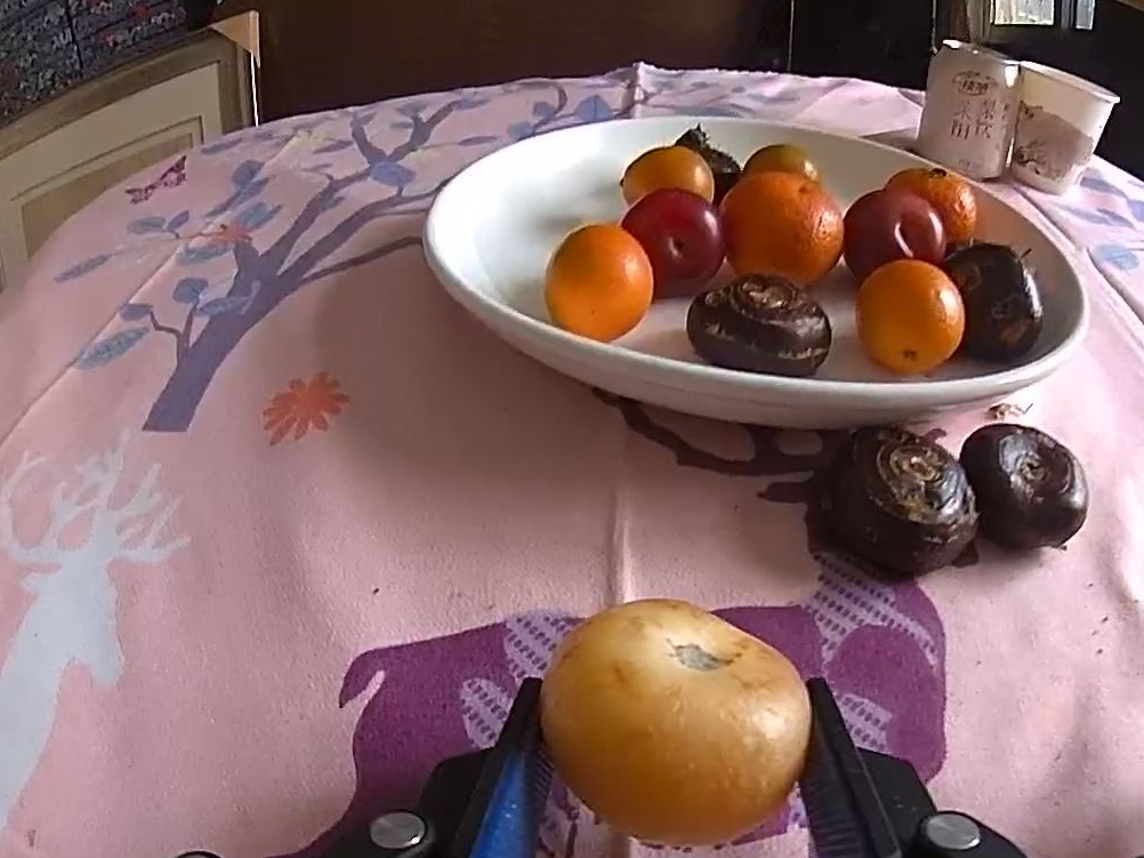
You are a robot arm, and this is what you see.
Query: I need the width of the pale yellow round fruit seen at (x=671, y=714). In mm, please. Just the number.
Result: 40
Query: How far is the pink cloth seen at (x=247, y=534) located from the white plate seen at (x=494, y=230) in mm? Just the number.
Result: 154
Query: How far is the chestnut seen at (x=760, y=322) away from the pale yellow round fruit seen at (x=671, y=714) in mm? Just the number.
Result: 133
